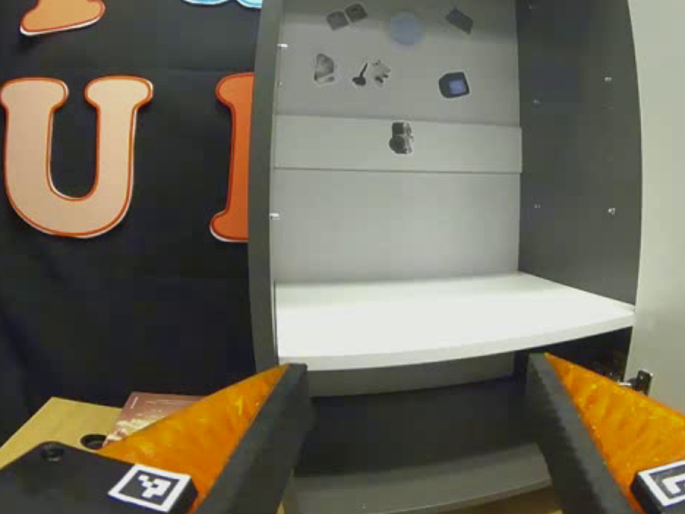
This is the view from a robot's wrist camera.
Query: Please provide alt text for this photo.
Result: An orange and black gripper faces an open cabinet with an empty white shelf, beside large letters on a dark backdrop.
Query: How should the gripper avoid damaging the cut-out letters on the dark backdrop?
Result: It should keep clear of them or touch them only gently, as they could bend or come loose.
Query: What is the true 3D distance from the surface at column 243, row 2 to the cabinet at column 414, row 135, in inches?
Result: Roughly 17in
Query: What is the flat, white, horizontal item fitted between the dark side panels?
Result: A shelf
